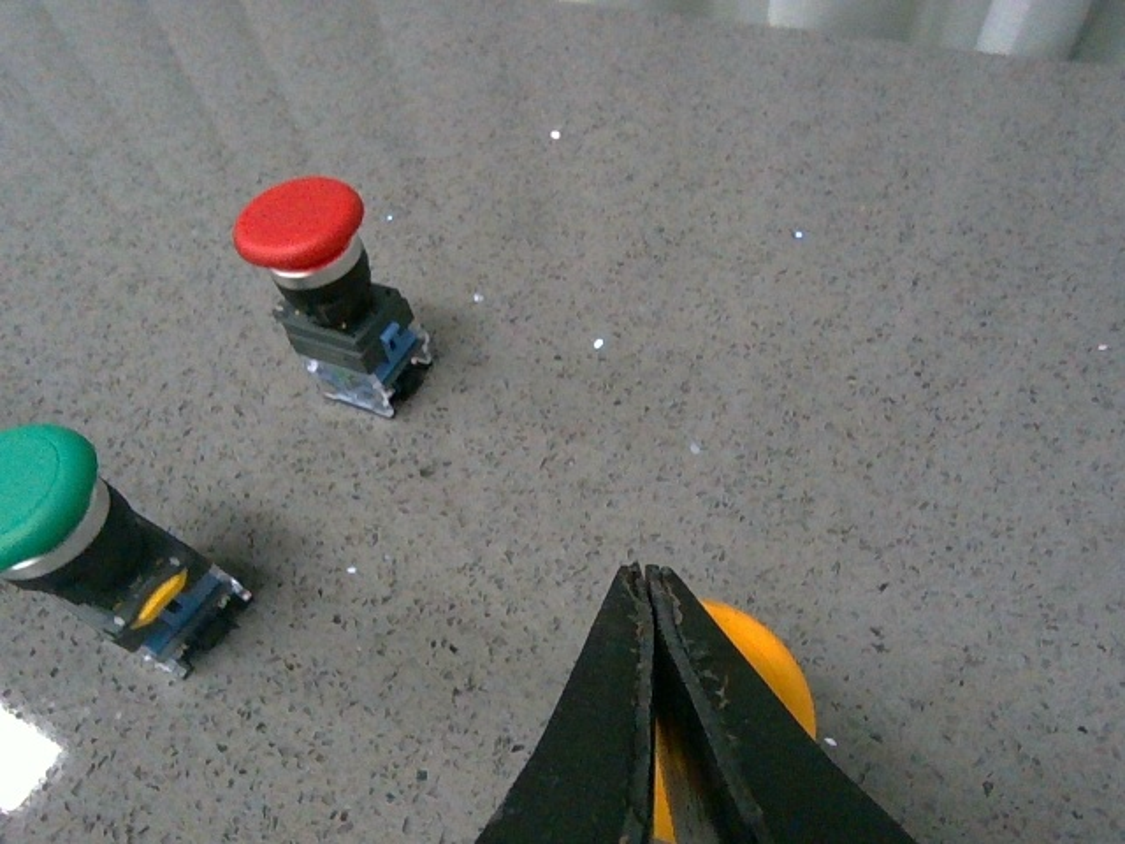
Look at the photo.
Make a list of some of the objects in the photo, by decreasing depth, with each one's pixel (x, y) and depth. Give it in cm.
- red push button: [301, 224]; 20.2 cm
- green push button: [48, 473]; 15.5 cm

